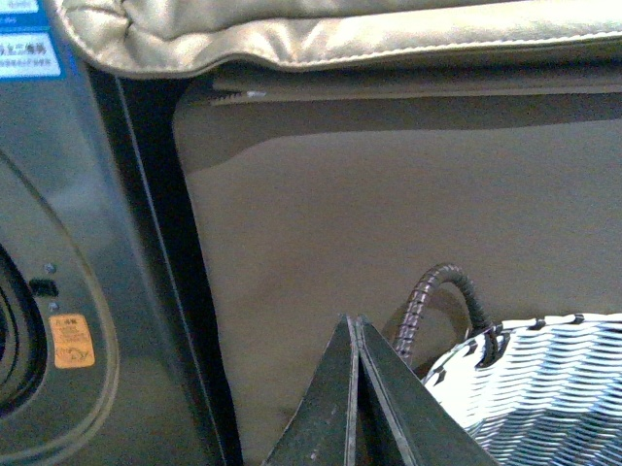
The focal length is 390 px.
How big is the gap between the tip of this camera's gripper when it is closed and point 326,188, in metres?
0.17

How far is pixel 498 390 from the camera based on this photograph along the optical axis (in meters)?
0.32

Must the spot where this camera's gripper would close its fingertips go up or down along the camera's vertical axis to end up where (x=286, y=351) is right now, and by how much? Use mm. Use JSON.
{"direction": "down", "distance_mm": 76}

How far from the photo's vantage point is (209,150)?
251 mm

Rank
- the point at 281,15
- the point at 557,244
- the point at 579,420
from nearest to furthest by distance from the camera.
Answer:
1. the point at 579,420
2. the point at 281,15
3. the point at 557,244

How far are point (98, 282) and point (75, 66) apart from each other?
0.15 m

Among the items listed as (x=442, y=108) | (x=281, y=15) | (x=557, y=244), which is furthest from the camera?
(x=557, y=244)

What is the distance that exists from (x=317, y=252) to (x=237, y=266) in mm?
62

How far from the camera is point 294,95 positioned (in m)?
0.23

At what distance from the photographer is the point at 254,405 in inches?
14.51

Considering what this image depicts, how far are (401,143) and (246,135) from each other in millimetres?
98

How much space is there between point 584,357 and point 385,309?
0.18 metres

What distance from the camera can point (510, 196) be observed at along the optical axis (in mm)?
255

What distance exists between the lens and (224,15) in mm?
196

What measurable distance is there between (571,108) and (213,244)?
248 mm

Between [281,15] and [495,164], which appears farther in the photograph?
[495,164]

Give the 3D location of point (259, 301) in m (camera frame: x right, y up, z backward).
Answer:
(-0.042, -0.051, -0.309)

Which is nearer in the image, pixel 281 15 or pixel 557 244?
pixel 281 15

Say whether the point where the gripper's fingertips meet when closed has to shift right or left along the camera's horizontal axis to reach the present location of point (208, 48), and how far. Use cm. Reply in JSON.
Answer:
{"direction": "left", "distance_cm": 5.8}

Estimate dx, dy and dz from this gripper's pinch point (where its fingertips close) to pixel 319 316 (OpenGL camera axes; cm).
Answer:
(-0.1, -4.1, -21.1)

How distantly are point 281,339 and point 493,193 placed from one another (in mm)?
199

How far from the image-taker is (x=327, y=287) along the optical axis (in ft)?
0.97

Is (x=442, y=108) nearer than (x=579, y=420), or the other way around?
(x=579, y=420)

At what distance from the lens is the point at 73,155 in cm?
23.6

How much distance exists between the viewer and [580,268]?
0.28 metres

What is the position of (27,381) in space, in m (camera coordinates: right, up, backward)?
(-0.263, -0.133, -0.356)

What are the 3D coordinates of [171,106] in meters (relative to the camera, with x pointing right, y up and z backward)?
(-0.095, 0.089, -0.261)
